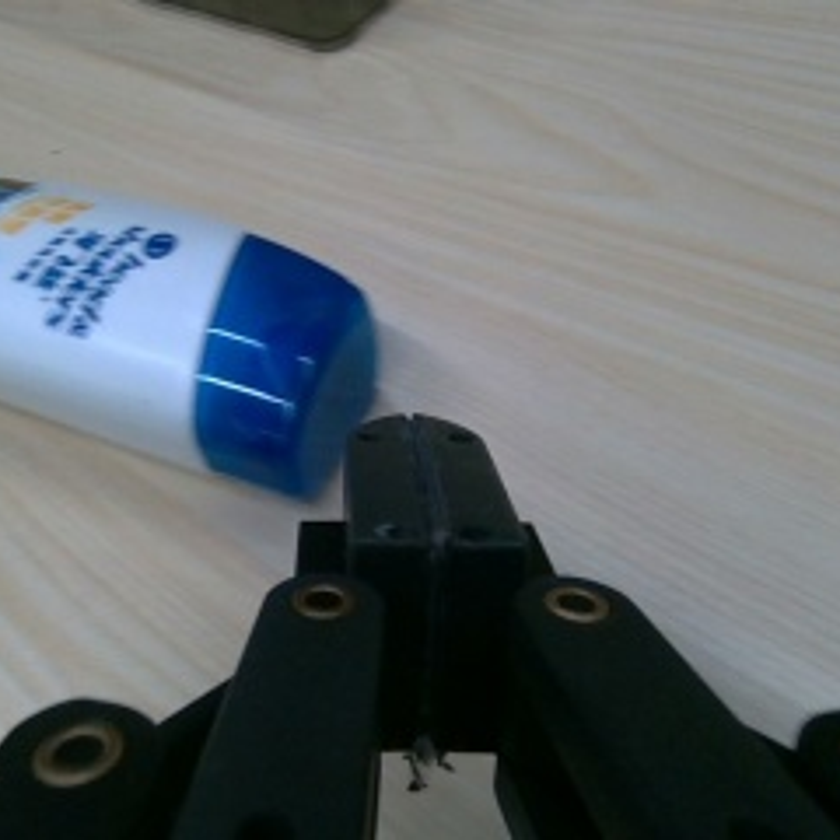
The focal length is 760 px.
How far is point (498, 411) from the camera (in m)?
0.163
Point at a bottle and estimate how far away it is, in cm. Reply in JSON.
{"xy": [47, 306], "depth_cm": 15.6}
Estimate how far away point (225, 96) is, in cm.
24.4
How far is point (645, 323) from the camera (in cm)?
16.9
